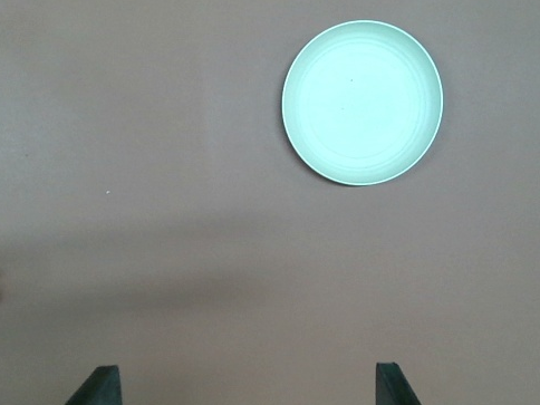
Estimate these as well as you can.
the green plate observed depth = 0.617 m.
estimated width of the green plate = 0.226 m.
